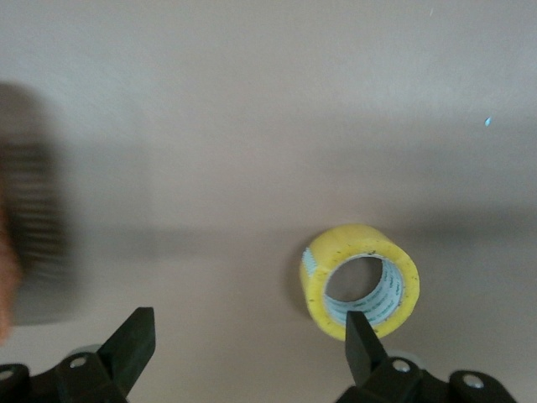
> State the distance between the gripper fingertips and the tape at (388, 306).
0.209 m
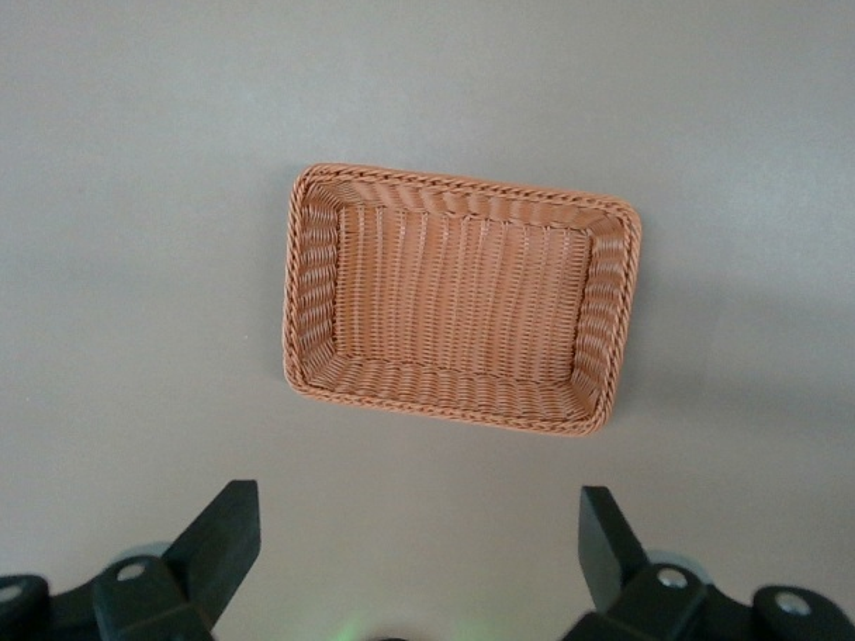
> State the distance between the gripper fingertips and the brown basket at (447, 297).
0.447 m
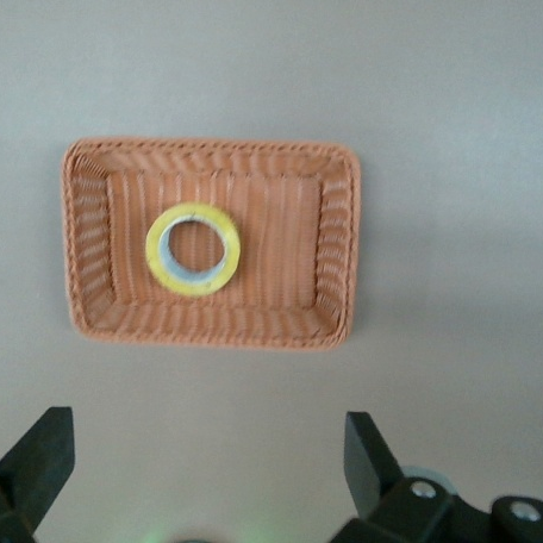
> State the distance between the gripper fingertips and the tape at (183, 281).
0.419 m
